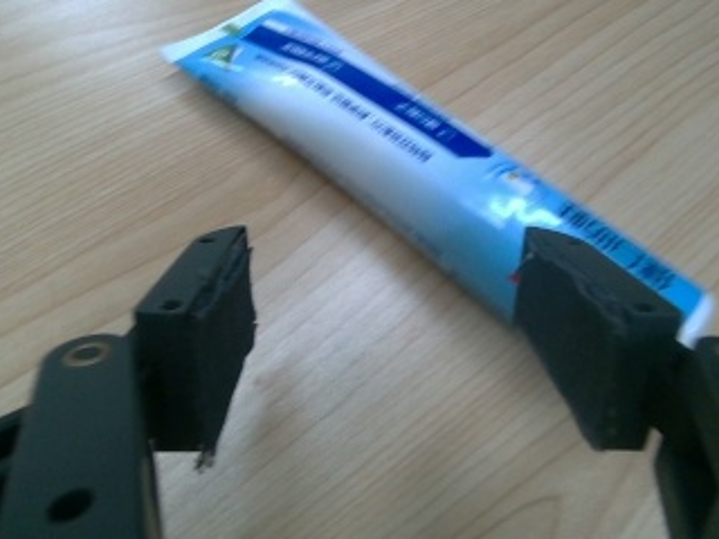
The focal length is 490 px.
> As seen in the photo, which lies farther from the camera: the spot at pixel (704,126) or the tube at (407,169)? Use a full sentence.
Between the spot at pixel (704,126) and the tube at (407,169), the more distant from the lens is the spot at pixel (704,126).
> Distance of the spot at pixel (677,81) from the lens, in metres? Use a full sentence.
The spot at pixel (677,81) has a depth from the camera of 0.206 metres.
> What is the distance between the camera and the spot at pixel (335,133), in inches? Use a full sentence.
The spot at pixel (335,133) has a depth from the camera of 5.9 inches.
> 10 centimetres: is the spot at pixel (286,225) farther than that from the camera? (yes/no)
yes
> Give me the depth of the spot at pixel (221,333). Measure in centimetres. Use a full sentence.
The spot at pixel (221,333) has a depth from the camera of 8.5 centimetres.
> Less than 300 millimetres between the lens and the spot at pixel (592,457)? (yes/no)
yes
